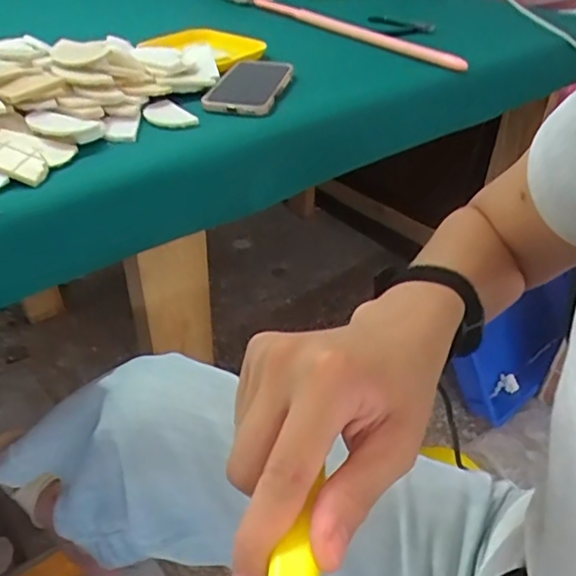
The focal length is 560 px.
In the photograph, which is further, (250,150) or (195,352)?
(195,352)

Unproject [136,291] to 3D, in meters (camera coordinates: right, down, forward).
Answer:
(-0.172, 0.004, 0.641)

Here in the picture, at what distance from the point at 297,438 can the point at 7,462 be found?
1.604 ft

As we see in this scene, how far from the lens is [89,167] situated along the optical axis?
52.0cm

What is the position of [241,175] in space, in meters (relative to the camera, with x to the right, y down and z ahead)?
(-0.048, -0.115, 0.575)

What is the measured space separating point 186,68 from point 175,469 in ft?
1.57

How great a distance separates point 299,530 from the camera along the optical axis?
0.629 feet

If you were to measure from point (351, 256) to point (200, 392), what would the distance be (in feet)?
3.64

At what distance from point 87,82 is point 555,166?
46.3cm

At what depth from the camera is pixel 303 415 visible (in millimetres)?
203

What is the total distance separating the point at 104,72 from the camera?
0.60m

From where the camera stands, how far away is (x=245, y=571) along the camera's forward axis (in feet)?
0.62

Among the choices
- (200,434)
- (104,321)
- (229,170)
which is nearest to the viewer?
(200,434)

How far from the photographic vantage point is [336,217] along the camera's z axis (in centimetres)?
159.7

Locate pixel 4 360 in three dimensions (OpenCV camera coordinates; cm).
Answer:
(-61.1, 15.6, 121.3)

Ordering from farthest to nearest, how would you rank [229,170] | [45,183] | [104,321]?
1. [104,321]
2. [229,170]
3. [45,183]

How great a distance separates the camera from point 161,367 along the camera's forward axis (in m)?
0.47

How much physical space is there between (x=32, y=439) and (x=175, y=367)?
7.45 inches

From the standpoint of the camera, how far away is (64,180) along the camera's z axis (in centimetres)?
50.1

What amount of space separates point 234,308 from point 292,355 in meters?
1.18

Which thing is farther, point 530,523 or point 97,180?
point 97,180

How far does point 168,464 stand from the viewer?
0.44 m

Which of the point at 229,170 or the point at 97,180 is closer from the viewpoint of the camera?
the point at 97,180
